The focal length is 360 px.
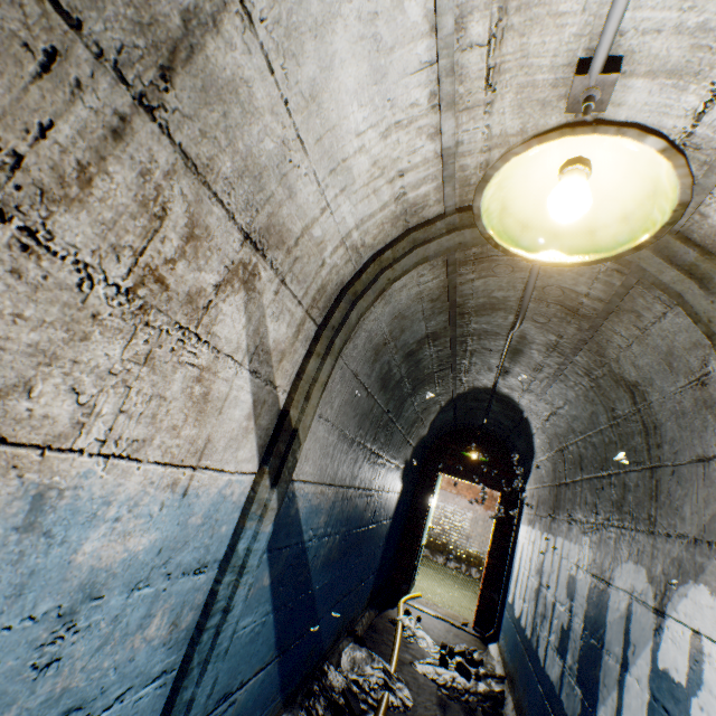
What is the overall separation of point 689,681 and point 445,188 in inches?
83.7

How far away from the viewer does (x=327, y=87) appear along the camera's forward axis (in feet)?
3.32

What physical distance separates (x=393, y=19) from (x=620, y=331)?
184 cm

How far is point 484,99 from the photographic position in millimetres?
1200

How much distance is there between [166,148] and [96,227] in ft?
0.77

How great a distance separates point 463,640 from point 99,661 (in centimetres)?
566

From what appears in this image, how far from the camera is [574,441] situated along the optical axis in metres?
3.21

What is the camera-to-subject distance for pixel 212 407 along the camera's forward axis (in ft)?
3.62

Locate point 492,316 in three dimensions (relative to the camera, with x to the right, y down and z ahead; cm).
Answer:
(98, -30, 260)

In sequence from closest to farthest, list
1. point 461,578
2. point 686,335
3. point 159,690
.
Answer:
point 159,690 → point 686,335 → point 461,578

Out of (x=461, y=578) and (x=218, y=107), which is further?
(x=461, y=578)

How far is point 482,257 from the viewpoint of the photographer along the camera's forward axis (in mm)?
1990

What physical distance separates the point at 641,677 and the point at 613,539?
0.75 meters

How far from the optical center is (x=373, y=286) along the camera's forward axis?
1714 mm

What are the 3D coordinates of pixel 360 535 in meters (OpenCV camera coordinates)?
(0.03, 1.66, 3.35)

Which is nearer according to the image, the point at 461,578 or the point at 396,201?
the point at 396,201

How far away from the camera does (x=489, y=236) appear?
112 cm

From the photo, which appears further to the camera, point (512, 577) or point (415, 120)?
point (512, 577)

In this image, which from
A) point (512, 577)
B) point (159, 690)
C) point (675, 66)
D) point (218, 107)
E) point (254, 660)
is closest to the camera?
point (218, 107)

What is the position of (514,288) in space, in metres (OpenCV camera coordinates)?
(0.97, -0.43, 2.22)

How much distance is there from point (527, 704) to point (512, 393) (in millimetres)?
2785

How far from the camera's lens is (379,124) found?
119 centimetres

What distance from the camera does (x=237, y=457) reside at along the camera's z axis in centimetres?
128
